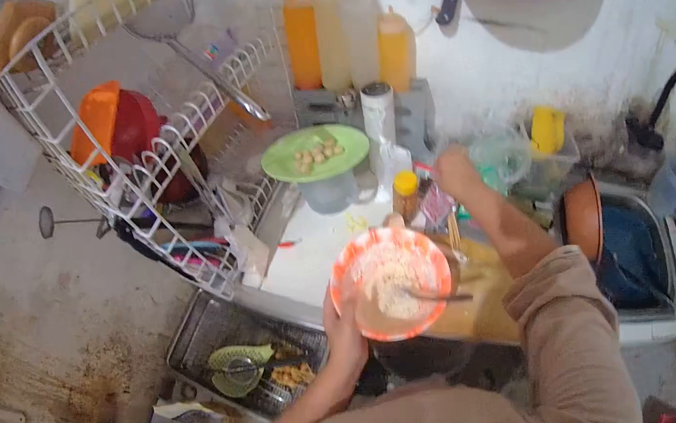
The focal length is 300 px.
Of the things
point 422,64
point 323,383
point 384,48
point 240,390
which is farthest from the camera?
point 240,390

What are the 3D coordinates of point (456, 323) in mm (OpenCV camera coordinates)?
(200, 191, 458)

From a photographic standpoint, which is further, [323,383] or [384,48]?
[384,48]

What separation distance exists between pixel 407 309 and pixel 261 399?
0.470m

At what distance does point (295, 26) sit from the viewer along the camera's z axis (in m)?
0.524

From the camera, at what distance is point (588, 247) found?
497 millimetres

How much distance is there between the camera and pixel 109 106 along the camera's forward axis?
0.320m

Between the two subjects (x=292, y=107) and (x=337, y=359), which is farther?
(x=292, y=107)

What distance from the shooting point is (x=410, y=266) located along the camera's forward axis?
1.699ft

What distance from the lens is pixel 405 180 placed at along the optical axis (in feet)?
1.782

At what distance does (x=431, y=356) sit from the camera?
100.2 cm

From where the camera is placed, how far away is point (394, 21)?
1.549 ft

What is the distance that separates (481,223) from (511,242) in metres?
0.063

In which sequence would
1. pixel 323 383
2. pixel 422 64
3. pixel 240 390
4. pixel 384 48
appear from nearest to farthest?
pixel 323 383 → pixel 384 48 → pixel 422 64 → pixel 240 390

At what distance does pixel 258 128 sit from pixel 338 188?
31.2 centimetres

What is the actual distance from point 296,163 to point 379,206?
22.2 cm

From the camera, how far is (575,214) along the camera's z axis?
1.707 ft

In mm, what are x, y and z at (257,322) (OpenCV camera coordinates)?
(-230, 317, 799)

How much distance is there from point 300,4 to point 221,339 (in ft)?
2.836

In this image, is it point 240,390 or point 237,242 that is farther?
point 240,390

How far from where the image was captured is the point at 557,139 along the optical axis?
494mm

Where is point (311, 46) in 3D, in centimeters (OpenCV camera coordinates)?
(-5.6, -34.1, 55.8)

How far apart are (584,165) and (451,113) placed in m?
0.421
